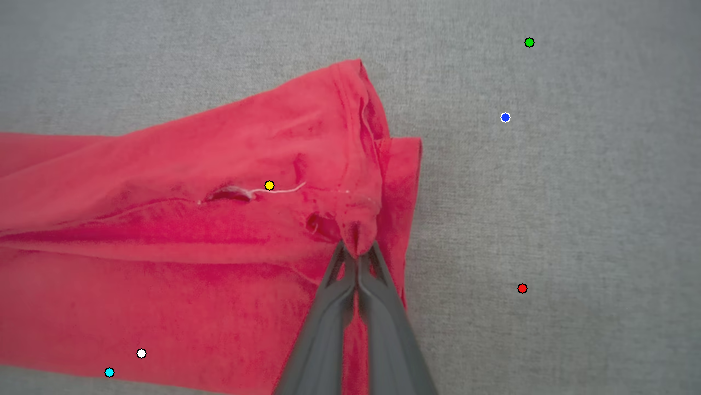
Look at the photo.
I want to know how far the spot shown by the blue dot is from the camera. 14.0 centimetres or so.
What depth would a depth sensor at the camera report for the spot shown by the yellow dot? Maybe 12.2 centimetres.
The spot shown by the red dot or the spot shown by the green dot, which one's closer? The spot shown by the red dot sits closer.
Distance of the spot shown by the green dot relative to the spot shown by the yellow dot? It comes to 16.6 centimetres.
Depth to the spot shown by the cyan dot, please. Its depth is about 12.6 centimetres.
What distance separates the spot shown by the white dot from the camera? 12.5 centimetres.
